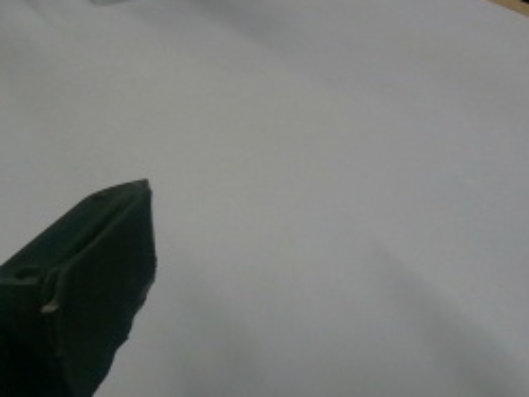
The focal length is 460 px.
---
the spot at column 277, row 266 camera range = 186 mm
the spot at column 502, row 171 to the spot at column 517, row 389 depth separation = 81 mm
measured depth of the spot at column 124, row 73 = 283 mm
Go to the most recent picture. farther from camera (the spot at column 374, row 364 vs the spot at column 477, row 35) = The spot at column 477, row 35
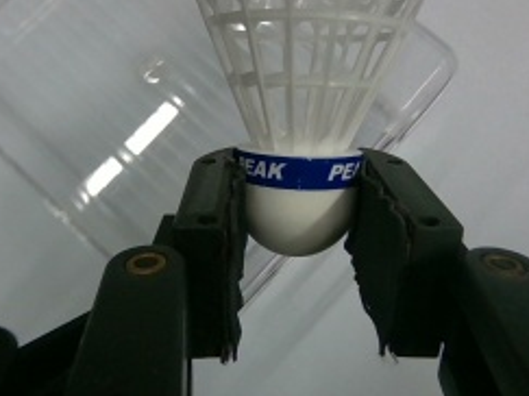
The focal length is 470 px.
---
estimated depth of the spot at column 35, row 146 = 263 mm
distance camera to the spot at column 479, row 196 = 263 mm
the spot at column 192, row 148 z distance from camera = 264 mm
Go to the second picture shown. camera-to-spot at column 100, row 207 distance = 259 mm
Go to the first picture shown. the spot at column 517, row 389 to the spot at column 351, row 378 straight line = 57 mm
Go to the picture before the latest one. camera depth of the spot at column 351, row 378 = 155 mm
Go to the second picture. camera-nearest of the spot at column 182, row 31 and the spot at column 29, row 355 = The spot at column 29, row 355
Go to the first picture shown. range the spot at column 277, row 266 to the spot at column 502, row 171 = 135 mm
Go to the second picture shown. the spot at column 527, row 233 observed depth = 261 mm
